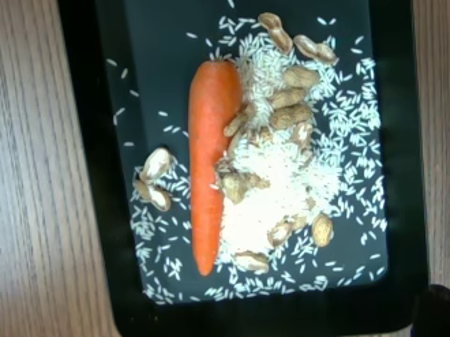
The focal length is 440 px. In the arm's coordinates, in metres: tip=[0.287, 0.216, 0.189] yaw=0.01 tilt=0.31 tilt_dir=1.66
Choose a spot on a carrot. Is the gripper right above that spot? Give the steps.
Carrot: pixel (217, 89)
Spot straight below the gripper: (211, 162)
Error right in the picture ≈ 0.002 m
Error up in the picture ≈ 0.043 m
Picture right, in the arm's axes = (cos(yaw), sin(yaw)) = (cos(0.01), sin(0.01)) = (1.000, 0.010)
Picture up, in the arm's axes = (-sin(yaw), cos(yaw)) = (-0.010, 1.000)
Move = error right × picture right + error up × picture up = 0.002 × (1.000, 0.010) + 0.043 × (-0.010, 1.000) = (0.002, 0.043) m
Target = tip + move = (0.287, 0.216) + (0.002, 0.043) = (0.289, 0.259) m
Length of the move = √(0.002² + 0.043²) = 0.043 m
Lined up (within 0.02 m)? 0.043 ≥ 0.02, so no
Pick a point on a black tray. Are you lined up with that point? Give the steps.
Black tray: pixel (368, 309)
Spot straight below the gripper: (211, 162)
Error right in the picture ≈ 0.105 m
Error up in the picture ≈ -0.102 m
Picture right, in the arm's axes = (cos(yaw), sin(yaw)) = (cos(0.01), sin(0.01)) = (1.000, 0.010)
Picture up, in the arm's axes = (-sin(yaw), cos(yaw)) = (-0.010, 1.000)
Move = error right × picture right + error up × picture up = 0.105 × (1.000, 0.010) + (-0.102) × (-0.010, 1.000) = (0.106, -0.101) m
Target = tip + move = (0.287, 0.216) + (0.106, -0.101) = (0.393, 0.115) m
Length of the move = √(0.106² + (-0.101)²) = 0.146 m
Lined up (within 0.02 m)? 0.146 ≥ 0.02, so no
